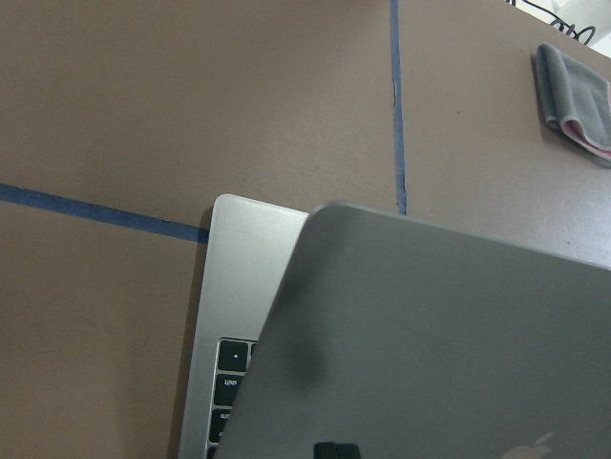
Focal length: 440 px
Q: How far are the surface at (570, 106) and the surface at (191, 218) from each other?
A: It's about 0.435 metres.
Q: Which one is deeper in the image, the surface at (563, 295) or the surface at (225, 259)?
A: The farther one is the surface at (225, 259).
Q: Is it the case that the surface at (450, 218) lies farther from the camera than the surface at (191, 218)? (Y/N)
A: Y
Q: Range to the surface at (193, 151)?
A: Looks like 0.306 metres.
Q: Find the depth of the surface at (570, 106).
A: Depth: 0.487 metres.
